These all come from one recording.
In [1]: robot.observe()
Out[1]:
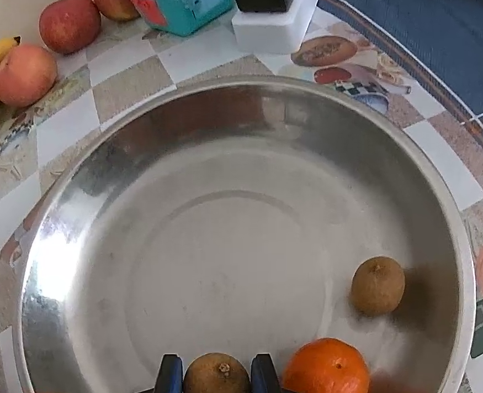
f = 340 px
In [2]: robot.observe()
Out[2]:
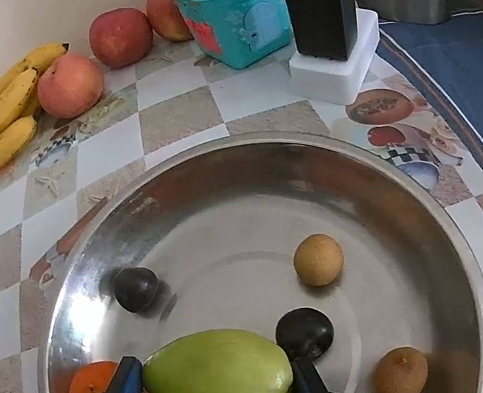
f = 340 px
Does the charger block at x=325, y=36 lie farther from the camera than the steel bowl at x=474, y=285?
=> Yes.
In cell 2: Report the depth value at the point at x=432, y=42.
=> 10.6 inches.
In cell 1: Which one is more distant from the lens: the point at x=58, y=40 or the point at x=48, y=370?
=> The point at x=58, y=40.
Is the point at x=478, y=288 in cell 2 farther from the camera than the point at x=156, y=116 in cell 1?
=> No.
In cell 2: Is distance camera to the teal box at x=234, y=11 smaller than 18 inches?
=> Yes.
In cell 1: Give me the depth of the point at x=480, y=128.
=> 7.2 inches.
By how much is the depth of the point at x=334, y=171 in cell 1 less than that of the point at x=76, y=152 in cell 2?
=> 4.2 inches.
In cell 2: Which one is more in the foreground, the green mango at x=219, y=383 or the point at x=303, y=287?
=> The green mango at x=219, y=383.
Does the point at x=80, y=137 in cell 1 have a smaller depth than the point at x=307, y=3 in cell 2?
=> No.
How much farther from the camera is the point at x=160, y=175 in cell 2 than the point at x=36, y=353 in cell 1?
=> 2.1 inches.
